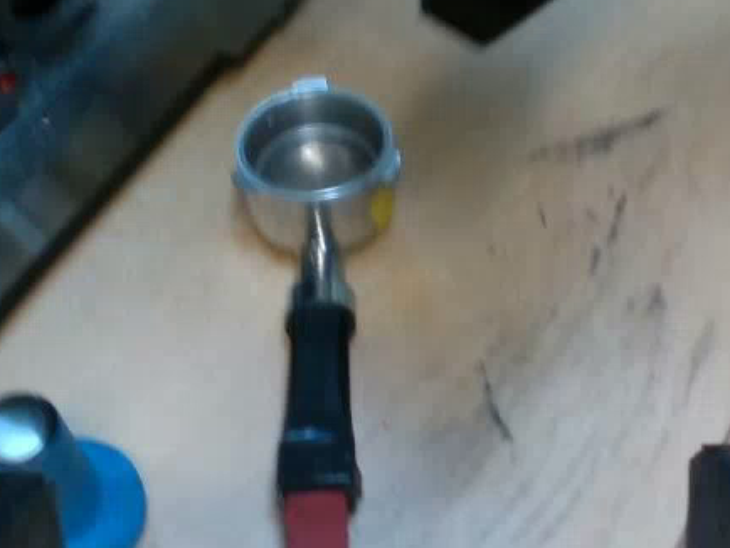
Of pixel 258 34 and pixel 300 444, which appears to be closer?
pixel 300 444

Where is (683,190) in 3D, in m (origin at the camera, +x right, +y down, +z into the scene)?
(0.129, -0.034, 0.418)

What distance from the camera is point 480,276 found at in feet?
1.294

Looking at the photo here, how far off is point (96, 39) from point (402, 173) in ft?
0.428

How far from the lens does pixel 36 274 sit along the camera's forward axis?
1.290 feet

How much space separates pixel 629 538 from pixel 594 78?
20.9 centimetres

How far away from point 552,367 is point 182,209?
0.522 ft

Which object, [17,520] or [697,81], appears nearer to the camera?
[17,520]

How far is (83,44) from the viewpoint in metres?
0.384

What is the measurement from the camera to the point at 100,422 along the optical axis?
1.177ft

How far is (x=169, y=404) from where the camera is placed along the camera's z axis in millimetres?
363

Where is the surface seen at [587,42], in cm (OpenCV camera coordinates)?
(10.0, -10.4, 46.4)

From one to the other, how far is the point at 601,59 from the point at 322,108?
5.49 inches

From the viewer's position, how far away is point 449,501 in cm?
34.3

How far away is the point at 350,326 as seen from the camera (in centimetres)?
36.4

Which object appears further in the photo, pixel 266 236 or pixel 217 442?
pixel 266 236

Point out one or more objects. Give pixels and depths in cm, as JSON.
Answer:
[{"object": "metal holder", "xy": [317, 333], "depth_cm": 35.3}, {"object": "blue tamper", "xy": [78, 493], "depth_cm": 30.3}, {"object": "desk", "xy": [591, 266], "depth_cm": 39.7}]

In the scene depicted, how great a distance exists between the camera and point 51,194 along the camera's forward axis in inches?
14.45
